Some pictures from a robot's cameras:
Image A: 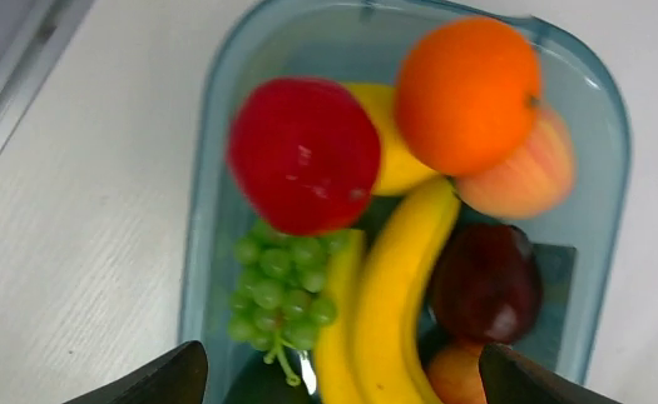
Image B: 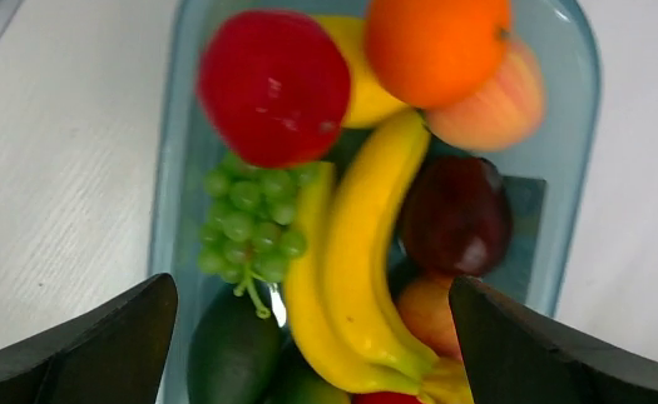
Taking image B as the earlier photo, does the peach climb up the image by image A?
No.
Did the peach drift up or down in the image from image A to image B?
Up.
